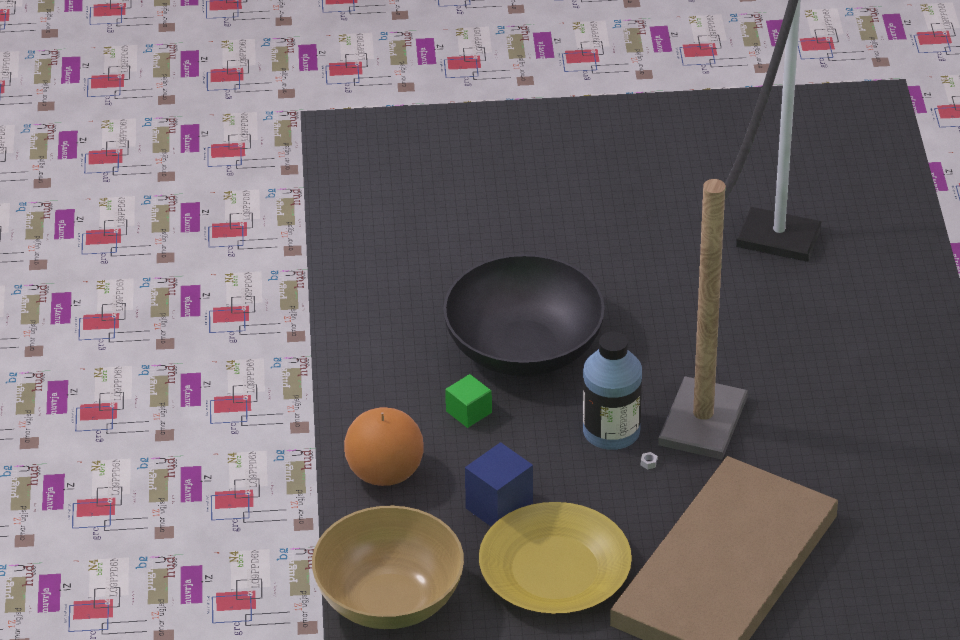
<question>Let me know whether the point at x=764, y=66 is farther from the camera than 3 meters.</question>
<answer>yep</answer>
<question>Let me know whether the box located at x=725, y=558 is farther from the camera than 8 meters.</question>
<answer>nope</answer>
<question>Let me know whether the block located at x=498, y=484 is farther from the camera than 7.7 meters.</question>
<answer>nope</answer>
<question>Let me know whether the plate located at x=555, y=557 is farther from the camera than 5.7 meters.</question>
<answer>nope</answer>
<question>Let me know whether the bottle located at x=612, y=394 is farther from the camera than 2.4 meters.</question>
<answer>yep</answer>
